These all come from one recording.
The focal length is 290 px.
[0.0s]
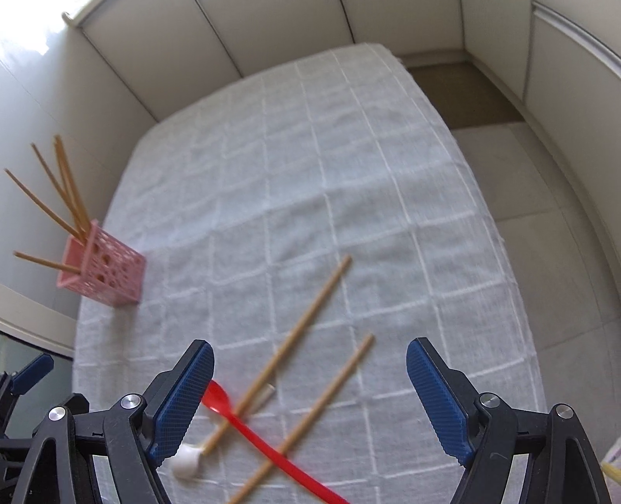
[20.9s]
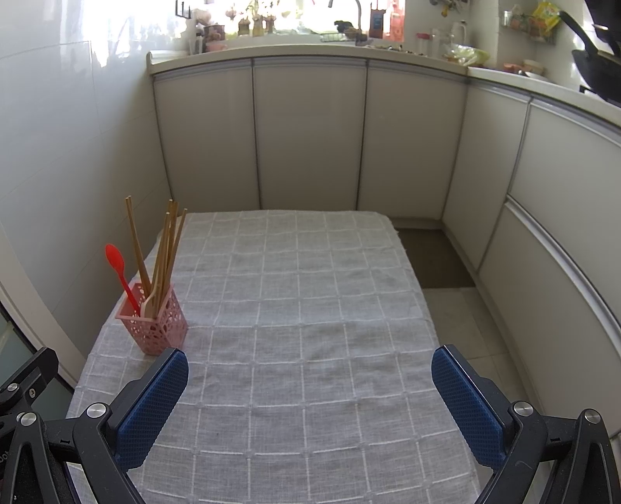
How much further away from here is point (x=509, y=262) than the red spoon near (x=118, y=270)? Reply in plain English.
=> The offset in depth of point (x=509, y=262) relative to the red spoon near (x=118, y=270) is 38.4 cm.
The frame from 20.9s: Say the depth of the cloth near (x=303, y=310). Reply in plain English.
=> Measured from the camera, the cloth near (x=303, y=310) is 49.8 cm away.
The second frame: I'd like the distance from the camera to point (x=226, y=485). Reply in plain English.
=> The scene depth at point (x=226, y=485) is 26.3 cm.
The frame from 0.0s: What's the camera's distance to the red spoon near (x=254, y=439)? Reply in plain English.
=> The camera is separated from the red spoon near (x=254, y=439) by 21.7 cm.
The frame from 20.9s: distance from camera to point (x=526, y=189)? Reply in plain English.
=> The range from the camera to point (x=526, y=189) is 62.6 cm.
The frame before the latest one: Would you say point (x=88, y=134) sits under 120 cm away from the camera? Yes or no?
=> Yes
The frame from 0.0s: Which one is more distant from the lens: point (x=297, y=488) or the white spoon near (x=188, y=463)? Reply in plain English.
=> Of point (x=297, y=488) and the white spoon near (x=188, y=463), the one farther from the camera is the white spoon near (x=188, y=463).
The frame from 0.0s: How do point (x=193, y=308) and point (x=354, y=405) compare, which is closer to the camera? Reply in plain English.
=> Weighing point (x=193, y=308) against point (x=354, y=405) for camera distance, the nearer is point (x=354, y=405).
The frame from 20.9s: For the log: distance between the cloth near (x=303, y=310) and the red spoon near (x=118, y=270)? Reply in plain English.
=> Measured in 3D, the distance from the cloth near (x=303, y=310) to the red spoon near (x=118, y=270) is 31.0 cm.
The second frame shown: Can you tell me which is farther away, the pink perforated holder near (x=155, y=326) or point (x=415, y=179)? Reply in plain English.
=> Out of the pink perforated holder near (x=155, y=326) and point (x=415, y=179), the one further from the camera is point (x=415, y=179).
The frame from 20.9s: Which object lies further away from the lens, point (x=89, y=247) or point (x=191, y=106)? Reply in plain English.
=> Comparing point (x=89, y=247) with point (x=191, y=106), the object at greater depth is point (x=191, y=106).
